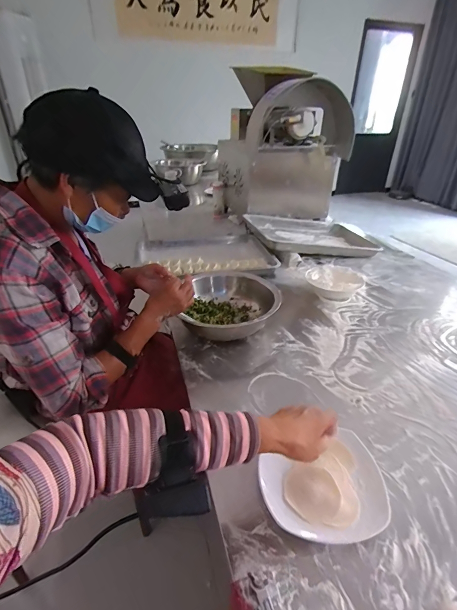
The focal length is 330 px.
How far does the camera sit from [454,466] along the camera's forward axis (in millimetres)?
528

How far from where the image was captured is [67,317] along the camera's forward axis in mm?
584

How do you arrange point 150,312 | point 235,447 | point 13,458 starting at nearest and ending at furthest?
point 13,458, point 235,447, point 150,312

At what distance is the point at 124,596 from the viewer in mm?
915

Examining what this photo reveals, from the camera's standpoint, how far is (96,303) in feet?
2.181

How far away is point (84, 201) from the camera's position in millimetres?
546

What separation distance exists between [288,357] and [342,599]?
43.2 centimetres

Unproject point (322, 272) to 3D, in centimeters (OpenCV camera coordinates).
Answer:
(29.8, -10.1, 103.2)

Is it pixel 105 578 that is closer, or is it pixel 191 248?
pixel 105 578

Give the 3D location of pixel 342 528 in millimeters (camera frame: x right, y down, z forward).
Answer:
(150, 294, 430)

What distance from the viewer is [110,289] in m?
0.690

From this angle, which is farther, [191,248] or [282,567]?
[191,248]

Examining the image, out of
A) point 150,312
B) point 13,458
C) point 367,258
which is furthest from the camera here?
point 367,258

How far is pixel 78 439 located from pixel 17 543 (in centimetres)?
9.8

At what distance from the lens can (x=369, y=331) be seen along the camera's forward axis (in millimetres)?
848

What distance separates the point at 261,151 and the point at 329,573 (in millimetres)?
1311

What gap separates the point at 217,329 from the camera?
744mm

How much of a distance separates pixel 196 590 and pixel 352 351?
2.547 ft

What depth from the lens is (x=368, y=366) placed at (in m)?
0.728

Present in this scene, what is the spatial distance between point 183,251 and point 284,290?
0.466 metres

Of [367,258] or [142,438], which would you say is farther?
[367,258]

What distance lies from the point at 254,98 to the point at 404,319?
1276 millimetres

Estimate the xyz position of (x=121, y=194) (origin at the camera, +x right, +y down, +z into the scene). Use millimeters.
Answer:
(-189, -195, 576)
